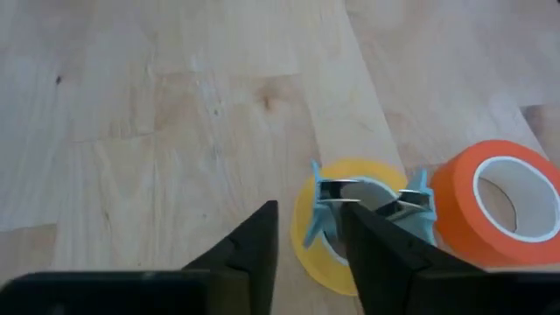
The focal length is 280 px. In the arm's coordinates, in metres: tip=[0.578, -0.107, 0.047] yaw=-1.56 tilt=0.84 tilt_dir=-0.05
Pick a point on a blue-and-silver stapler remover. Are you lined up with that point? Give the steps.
Blue-and-silver stapler remover: at (332, 189)
Going straight down, the gripper lands at: (299, 230)
Offset right in the image ≈ 0.011 m
Offset up in the image ≈ 0.011 m
Image right, in the arm's axes = (cos(yaw), sin(yaw)) = (cos(-1.56), sin(-1.56)) = (0.011, -1.000)
Image up, in the arm's axes = (-sin(yaw), cos(yaw)) = (1.000, 0.011)
Move = offset right * image right + offset up * image up = 0.011 * (0.011, -1.000) + 0.011 * (1.000, 0.011) = (0.011, -0.011) m
New position = tip + move = (0.578, -0.107) + (0.011, -0.011) = (0.589, -0.118) m
Length of the move = sqrt(0.011^2 + (-0.011)^2) = 0.016 m
Lined up (within 0.02 m)? 0.016 < 0.02, so yes
